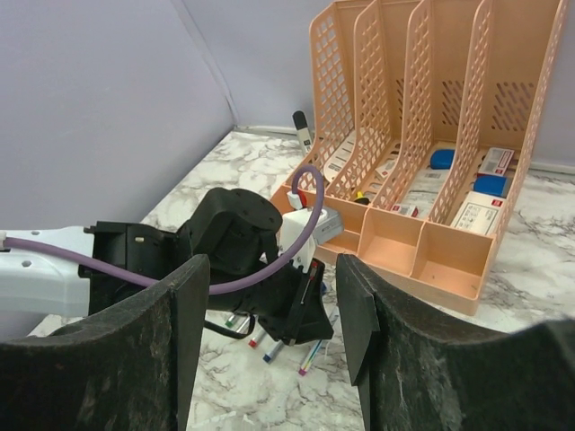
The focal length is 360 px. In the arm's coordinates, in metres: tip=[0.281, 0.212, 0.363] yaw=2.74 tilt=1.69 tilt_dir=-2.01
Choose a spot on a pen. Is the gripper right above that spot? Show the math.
Pen: at (306, 364)
Going straight down, the gripper lands: below the image
Gap right in the image ≈ -0.070 m
Gap up in the image ≈ 0.109 m
Image right, in the arm's axes = (cos(yaw), sin(yaw)) = (cos(2.74), sin(2.74)) = (-0.920, 0.391)
Image up, in the arm's axes = (-sin(yaw), cos(yaw)) = (-0.391, -0.920)
Move = gap right × image right + gap up × image up = -0.070 × (-0.920, 0.391) + 0.109 × (-0.391, -0.920) = (0.022, -0.128) m
New position = tip + move = (0.281, 0.212) + (0.022, -0.128) = (0.303, 0.084) m
Distance to move = √(0.022² + (-0.128)²) = 0.130 m
Lined up (within 0.02 m)? 0.130 ≥ 0.02, so no
